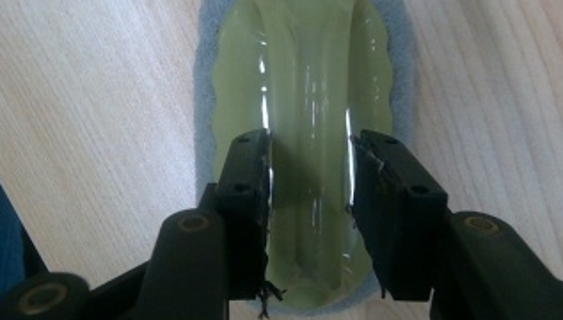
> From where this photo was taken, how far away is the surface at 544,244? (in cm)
about 16.9 cm
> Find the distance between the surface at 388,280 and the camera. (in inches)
about 3.2 in
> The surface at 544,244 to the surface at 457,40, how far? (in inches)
about 3.8 in
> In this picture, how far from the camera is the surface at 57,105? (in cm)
about 16.0 cm
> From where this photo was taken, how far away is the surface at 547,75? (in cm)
about 15.7 cm
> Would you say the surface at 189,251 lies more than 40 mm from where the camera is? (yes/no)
yes
